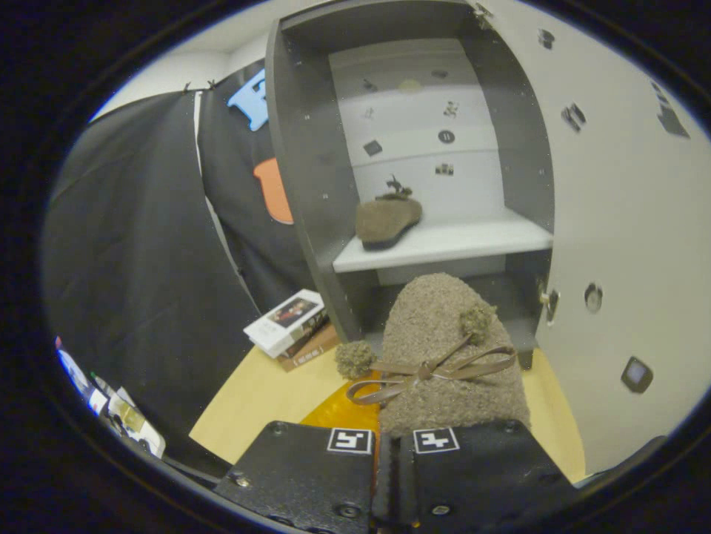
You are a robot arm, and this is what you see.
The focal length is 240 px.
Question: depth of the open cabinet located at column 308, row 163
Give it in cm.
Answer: 34.5 centimetres

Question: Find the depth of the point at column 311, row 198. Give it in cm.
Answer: 35.2 centimetres

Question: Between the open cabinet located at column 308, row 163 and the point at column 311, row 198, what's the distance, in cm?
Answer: 6.9 centimetres

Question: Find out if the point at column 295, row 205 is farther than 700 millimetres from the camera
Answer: no

